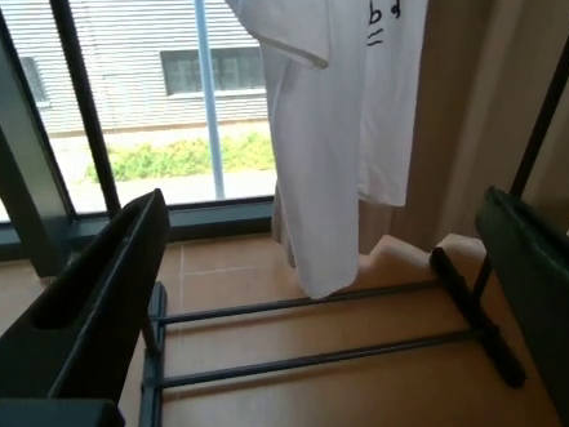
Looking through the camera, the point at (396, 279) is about 122 centimetres away.
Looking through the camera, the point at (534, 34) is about 86 centimetres away.
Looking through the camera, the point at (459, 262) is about 117 centimetres away.
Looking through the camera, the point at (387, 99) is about 70 centimetres away.
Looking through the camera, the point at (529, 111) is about 94 centimetres away.
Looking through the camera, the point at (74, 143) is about 109 centimetres away.
